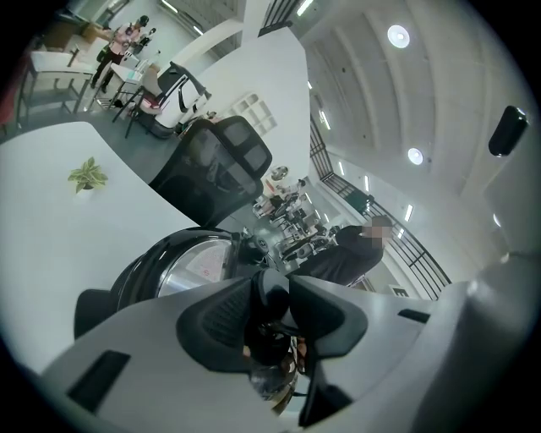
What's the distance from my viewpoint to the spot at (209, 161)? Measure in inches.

I'd say 25 in.

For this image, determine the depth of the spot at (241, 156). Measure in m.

Somewhere near 0.66 m.

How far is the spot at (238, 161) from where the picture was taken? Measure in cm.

67 cm or so.

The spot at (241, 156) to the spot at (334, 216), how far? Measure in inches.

They're about 217 in apart.

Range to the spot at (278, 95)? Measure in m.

Depth: 2.67 m.

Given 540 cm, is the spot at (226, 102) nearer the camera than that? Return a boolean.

True

